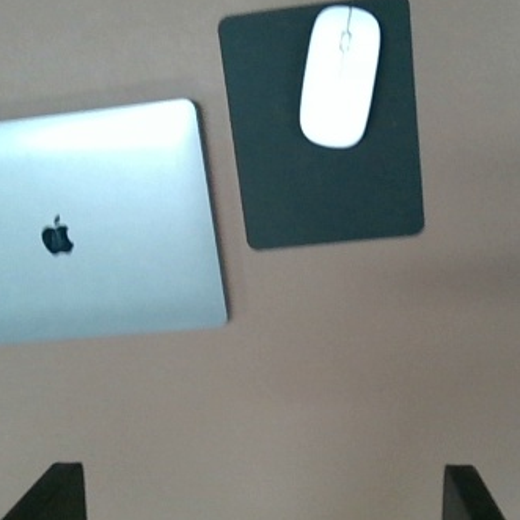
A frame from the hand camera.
The real-world length of the white mouse at 344,47 comes to approximately 11 cm.
The width across the white mouse at 344,47 works out to 6 cm.
Measured in 3D, the distance from the white mouse at 344,47 to the silver laptop at 54,227 is 31 cm.
The scene depth at the white mouse at 344,47 is 50 cm.
In this image, the depth of the silver laptop at 54,227 is roughly 57 cm.
